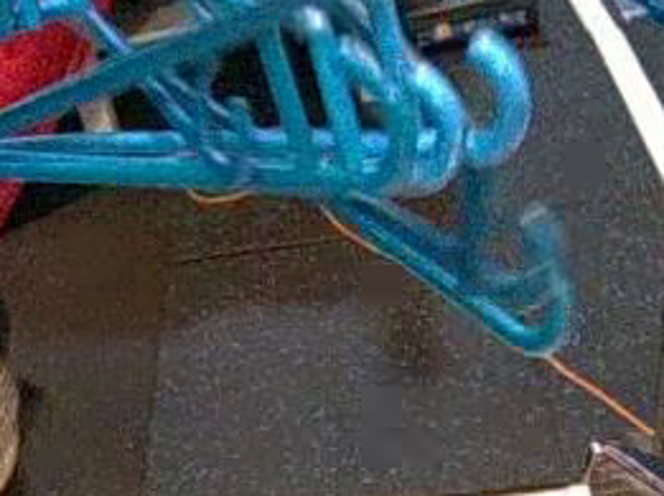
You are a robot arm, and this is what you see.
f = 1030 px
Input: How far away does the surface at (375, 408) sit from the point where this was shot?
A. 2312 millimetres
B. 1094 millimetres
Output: B.
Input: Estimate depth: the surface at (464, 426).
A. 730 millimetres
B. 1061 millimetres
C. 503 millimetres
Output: B.
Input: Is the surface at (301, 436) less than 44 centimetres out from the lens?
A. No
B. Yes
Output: A.
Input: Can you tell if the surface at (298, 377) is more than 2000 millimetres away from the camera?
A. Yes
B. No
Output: B.
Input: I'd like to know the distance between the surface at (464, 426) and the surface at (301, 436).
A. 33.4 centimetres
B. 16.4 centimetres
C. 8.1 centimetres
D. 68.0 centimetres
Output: B.
